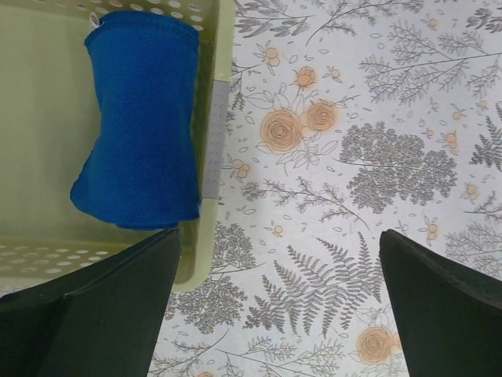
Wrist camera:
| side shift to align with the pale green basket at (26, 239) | 0.214 metres left |
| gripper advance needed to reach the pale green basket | 0.067 metres |
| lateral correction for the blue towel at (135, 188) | Left |
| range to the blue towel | 0.236 metres |
